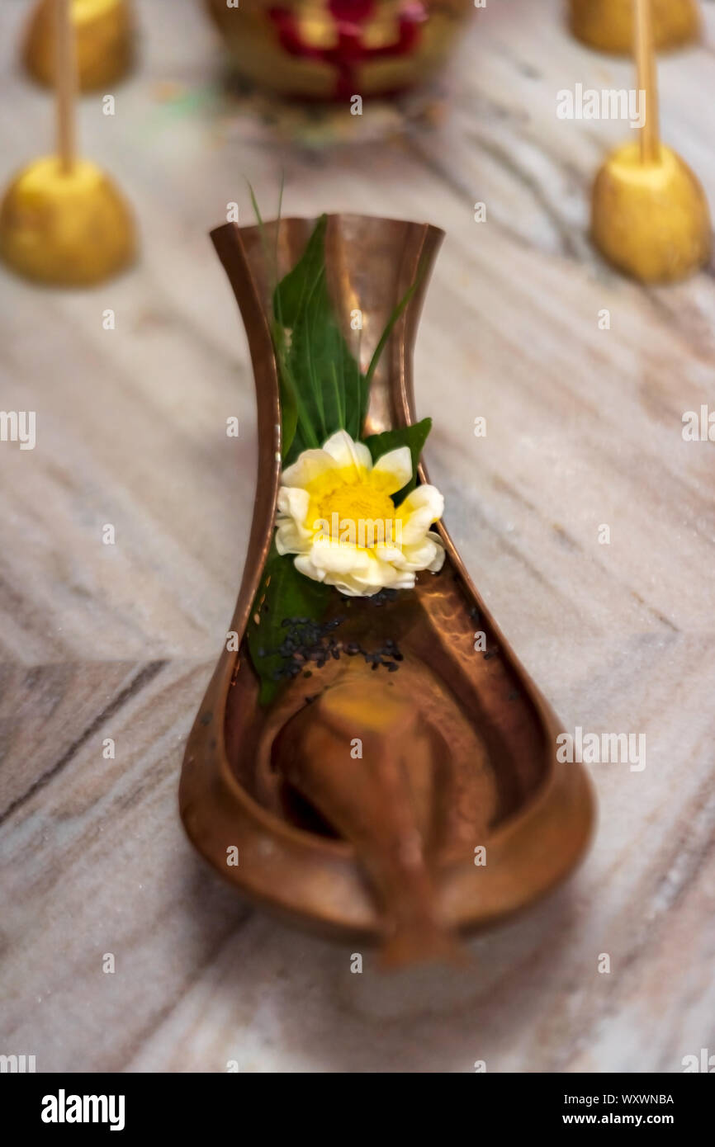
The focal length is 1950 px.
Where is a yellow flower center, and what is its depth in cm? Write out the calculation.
Position in the image: (353, 508)
Edges: (314, 497), (394, 517)
Size in the image = sqrt((394 - 314)^2 + (517 - 497)^2) = 82 px
Physical size: about 2.0 cm
Depth = focal length * physical size / size in the image = 1950 * 2.0 / 82 = 47.6 cm
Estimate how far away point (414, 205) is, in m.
0.613
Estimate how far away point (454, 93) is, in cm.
65.2
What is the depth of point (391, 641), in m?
0.460
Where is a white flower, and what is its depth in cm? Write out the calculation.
Position in the image: (357, 518)
Edges: (282, 476), (441, 565)
Size in the image = sqrt((441 - 282)^2 + (565 - 476)^2) = 182 px
Physical size: about 4.3 cm
Depth = focal length * physical size / size in the image = 1950 * 4.3 / 182 = 46.1 cm
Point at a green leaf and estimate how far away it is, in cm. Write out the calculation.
Position in the image: (317, 353)
Edges: (319, 218), (324, 441)
Size in the image = sqrt((324 - 319)^2 + (441 - 218)^2) = 223 px
Physical size: about 5.6 cm
Depth = focal length * physical size / size in the image = 1950 * 5.6 / 223 = 49.0 cm
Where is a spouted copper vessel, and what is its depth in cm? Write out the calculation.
Position in the image: (414, 725)
Edges: (311, 220), (409, 960)
Size in the image = sqrt((409 - 311)^2 + (960 - 220)^2) = 746 px
Physical size: about 16.5 cm
Depth = focal length * physical size / size in the image = 1950 * 16.5 / 746 = 43.1 cm
